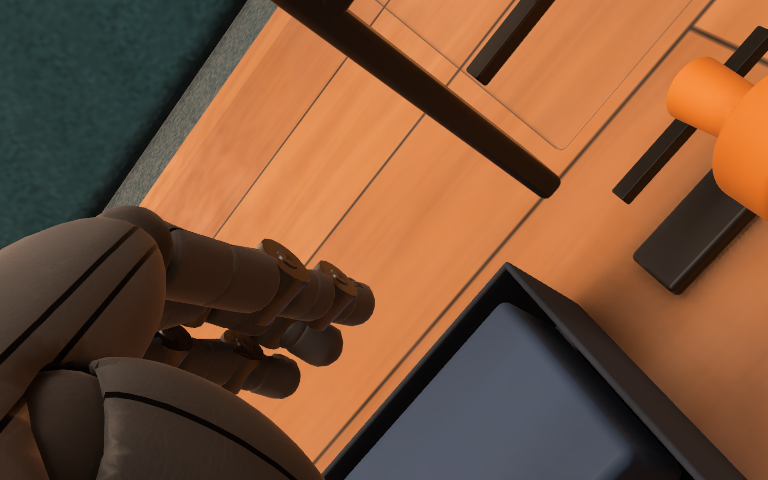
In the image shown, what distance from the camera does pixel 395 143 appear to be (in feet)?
1.76

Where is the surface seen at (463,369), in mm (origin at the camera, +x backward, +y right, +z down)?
(-315, 34, 56)

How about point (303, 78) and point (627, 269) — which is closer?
point (627, 269)

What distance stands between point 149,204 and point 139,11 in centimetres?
82.6

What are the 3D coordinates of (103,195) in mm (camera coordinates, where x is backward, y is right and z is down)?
(-1682, -645, -102)

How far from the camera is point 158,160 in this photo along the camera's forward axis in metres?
1.57

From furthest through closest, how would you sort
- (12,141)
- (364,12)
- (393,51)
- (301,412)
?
(12,141) > (364,12) > (301,412) > (393,51)

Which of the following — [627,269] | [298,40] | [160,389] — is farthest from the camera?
[298,40]

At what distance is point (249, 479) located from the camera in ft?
0.26

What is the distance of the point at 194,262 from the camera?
4.97 inches

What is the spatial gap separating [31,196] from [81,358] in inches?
66.76

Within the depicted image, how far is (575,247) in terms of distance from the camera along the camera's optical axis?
38.8cm

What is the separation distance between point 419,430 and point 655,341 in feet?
0.38

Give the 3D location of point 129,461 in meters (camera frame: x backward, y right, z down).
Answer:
(-0.073, -0.025, 0.022)

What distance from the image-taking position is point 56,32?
4.735 ft

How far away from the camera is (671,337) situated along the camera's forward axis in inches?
13.09

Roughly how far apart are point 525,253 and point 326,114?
27.0 centimetres

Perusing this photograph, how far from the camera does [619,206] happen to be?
1.242 ft

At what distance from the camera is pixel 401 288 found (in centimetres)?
47.2

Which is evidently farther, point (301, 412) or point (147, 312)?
point (301, 412)

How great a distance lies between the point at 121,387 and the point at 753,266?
0.31m

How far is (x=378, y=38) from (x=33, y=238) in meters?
0.13

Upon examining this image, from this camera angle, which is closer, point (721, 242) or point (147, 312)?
point (147, 312)
